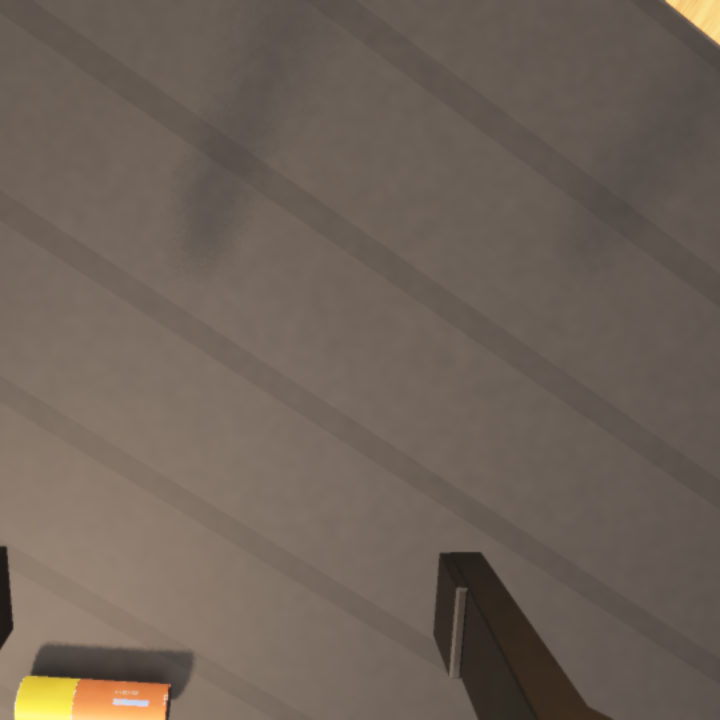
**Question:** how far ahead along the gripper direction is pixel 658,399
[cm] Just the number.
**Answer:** 6.8

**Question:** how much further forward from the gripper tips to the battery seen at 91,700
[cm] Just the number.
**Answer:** 5.7

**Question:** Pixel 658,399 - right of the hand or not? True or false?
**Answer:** True

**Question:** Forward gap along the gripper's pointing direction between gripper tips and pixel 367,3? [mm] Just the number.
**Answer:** 66

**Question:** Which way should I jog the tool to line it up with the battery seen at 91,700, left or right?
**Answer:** left

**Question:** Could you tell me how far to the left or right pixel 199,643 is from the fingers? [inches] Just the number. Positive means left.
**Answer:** +0.6

